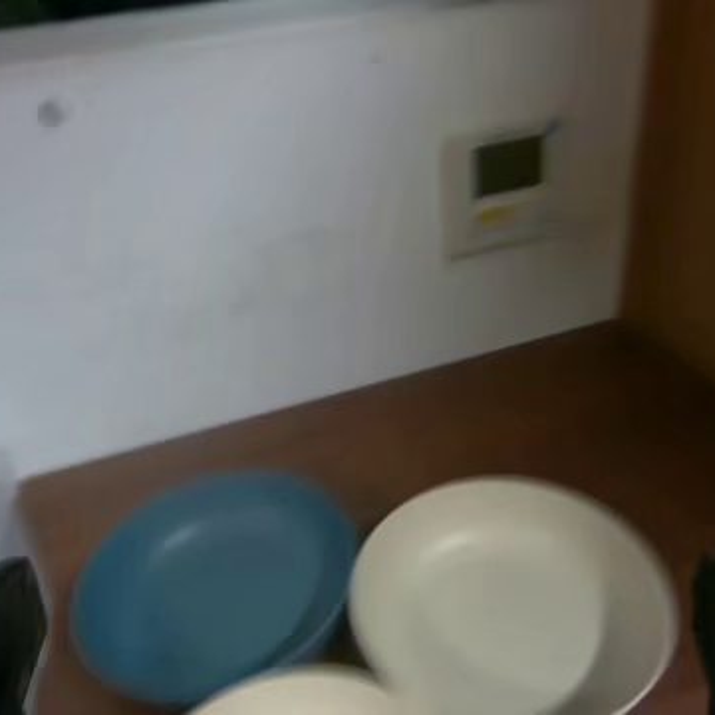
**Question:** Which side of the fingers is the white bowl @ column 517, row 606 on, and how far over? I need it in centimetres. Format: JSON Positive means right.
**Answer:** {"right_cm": 11.7}

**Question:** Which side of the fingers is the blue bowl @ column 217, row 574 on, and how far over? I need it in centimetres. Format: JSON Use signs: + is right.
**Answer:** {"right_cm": -10.6}

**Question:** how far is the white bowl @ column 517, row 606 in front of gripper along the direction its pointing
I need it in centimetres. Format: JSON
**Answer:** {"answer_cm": 27.0}

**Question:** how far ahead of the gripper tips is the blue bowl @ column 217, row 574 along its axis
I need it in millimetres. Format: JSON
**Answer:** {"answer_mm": 314}

